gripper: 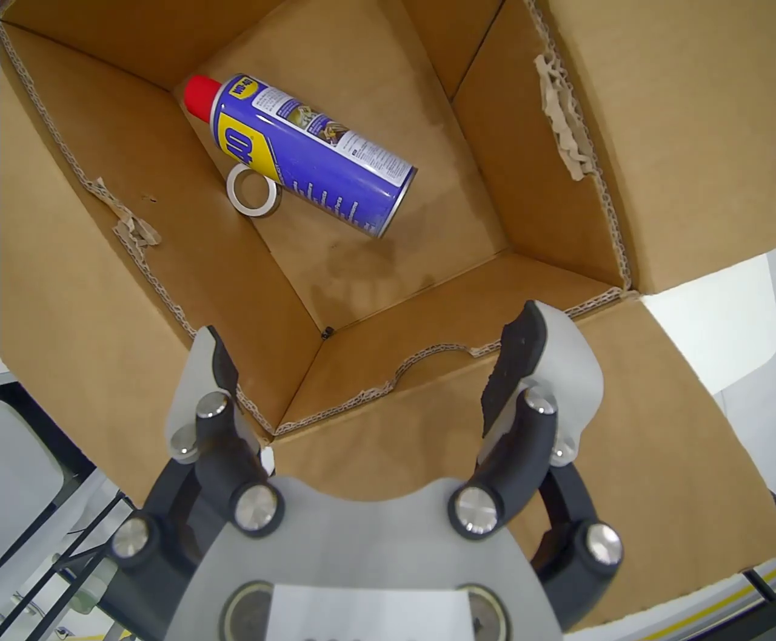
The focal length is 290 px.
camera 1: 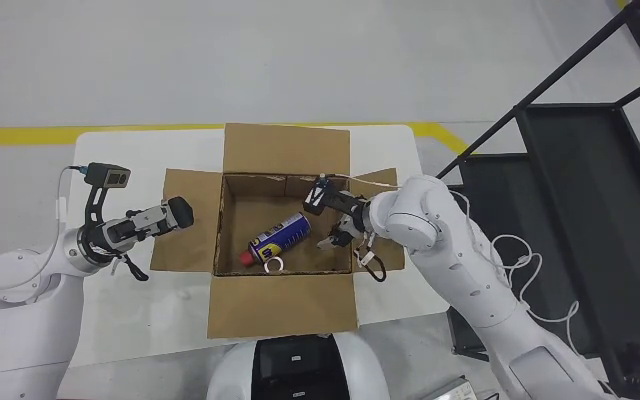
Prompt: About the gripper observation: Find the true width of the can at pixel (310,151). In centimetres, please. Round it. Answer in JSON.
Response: {"answer_cm": 6}

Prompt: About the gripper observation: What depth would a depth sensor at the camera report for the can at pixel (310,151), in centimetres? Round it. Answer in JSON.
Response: {"answer_cm": 21}

